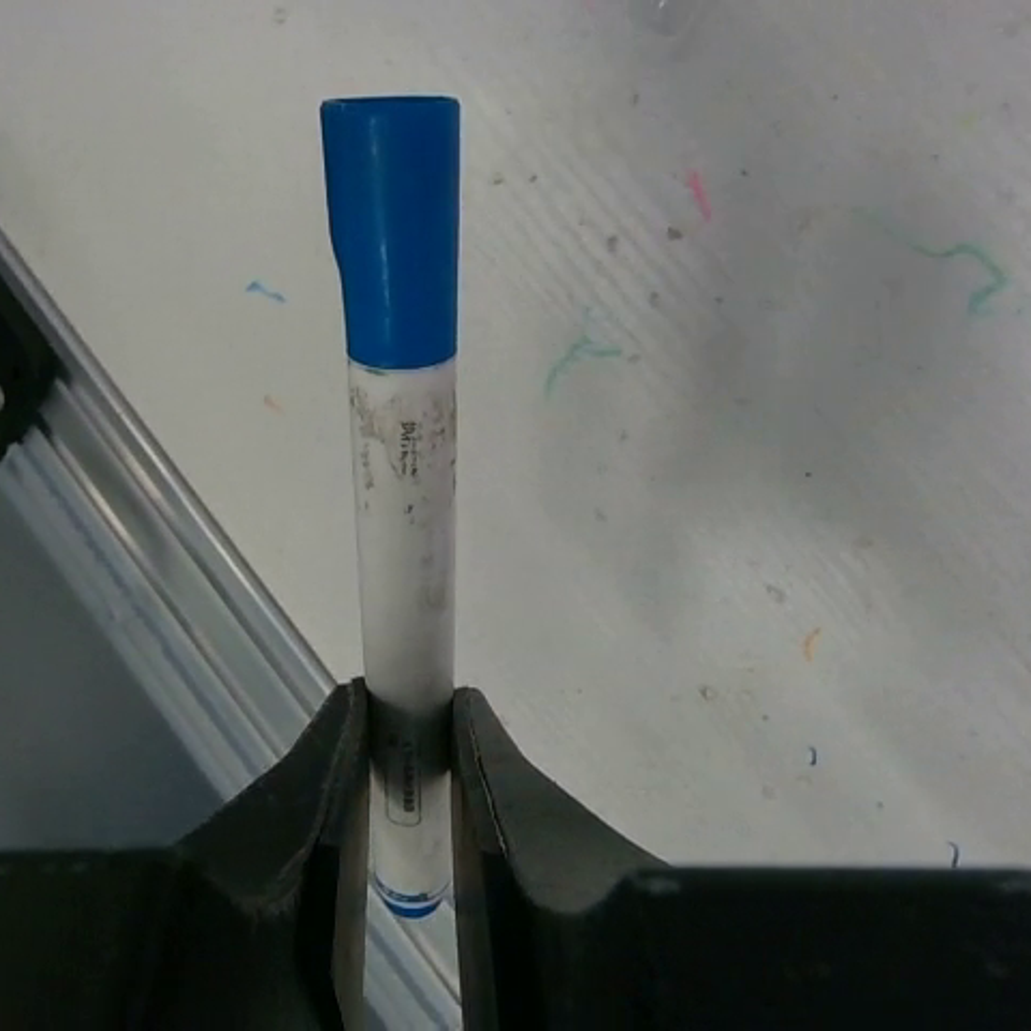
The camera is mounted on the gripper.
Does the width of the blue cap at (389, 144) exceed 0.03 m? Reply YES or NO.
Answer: NO
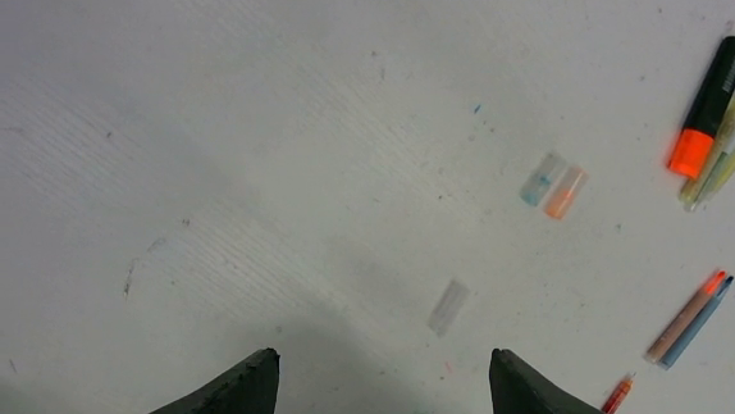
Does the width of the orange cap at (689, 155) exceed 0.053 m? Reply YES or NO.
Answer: NO
